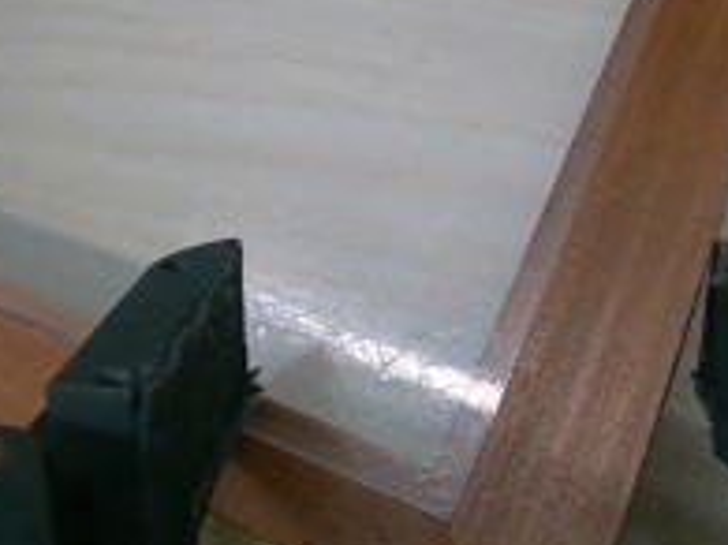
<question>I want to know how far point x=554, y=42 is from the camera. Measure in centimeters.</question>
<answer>15.9</answer>
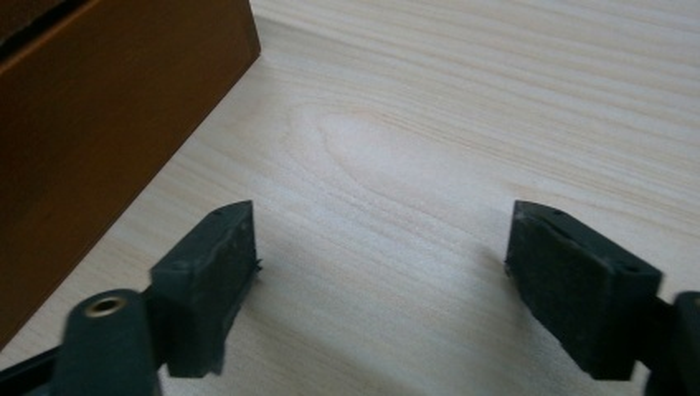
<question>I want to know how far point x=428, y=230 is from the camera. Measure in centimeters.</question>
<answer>11.0</answer>
